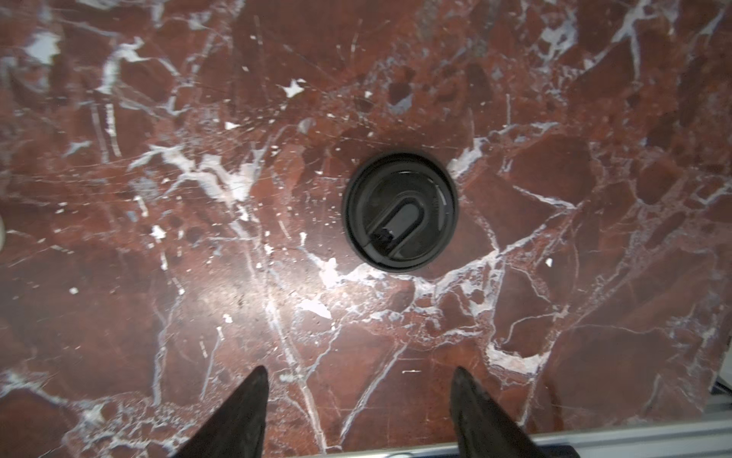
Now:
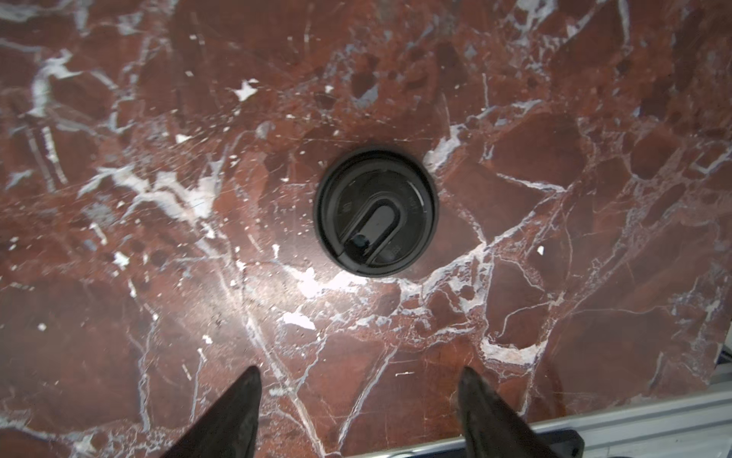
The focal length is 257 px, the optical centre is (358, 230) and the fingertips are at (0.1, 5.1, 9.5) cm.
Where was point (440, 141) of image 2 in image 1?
[464, 150]
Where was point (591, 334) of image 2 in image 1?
[592, 350]
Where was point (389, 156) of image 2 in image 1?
[417, 159]
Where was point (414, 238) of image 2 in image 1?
[435, 237]
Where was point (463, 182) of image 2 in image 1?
[481, 190]
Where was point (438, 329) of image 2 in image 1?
[447, 330]
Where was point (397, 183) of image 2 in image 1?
[423, 183]
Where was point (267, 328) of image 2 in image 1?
[285, 312]
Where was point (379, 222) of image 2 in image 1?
[404, 219]
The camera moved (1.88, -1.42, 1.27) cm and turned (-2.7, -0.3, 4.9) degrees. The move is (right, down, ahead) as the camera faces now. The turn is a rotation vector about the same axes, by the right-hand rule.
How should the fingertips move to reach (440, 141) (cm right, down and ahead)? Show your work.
In image 1: (464, 150)
Lens distortion: small
With the camera's turn undone = (464, 150) rotated by (2.7, 0.3, -4.9) degrees = (459, 127)
Shift in x = 459 − 440 = 19 px
Pixels from centre = 459 − 358 = 101 px
Depth = (focal length × move right − pixels from centre × move ahead) / shift = (257 × 1.88 − 101 × 1.27) / 19 = (483.16 − 128.27) / 19 = 354.89 / 19 = 18.7 cm
Right of the camera ≈ 6.0 cm
Down from the camera ≈ -6.0 cm
Offset = (right, down, depth) − fingertips = (6.0, -6.0, 18.7) − (0.1, 5.1, 9.5) = (5.9, -11.1, 9.2) cm
Would the fingertips close on that exact spot? no
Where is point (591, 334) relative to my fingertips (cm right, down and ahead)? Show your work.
In image 1: (592, 350)
Lens distortion: small, but non-square pixels can throw off triangulation
Estimated depth ≈ 23.8 cm
Right of the camera ≈ 21.6 cm
Down from the camera ≈ 9.0 cm
Offset = (right, down, depth) − fingertips = (21.6, 9.0, 23.8) − (0.1, 5.1, 9.5) = (21.5, 3.9, 14.3) cm
Would the fingertips close on that exact spot? no
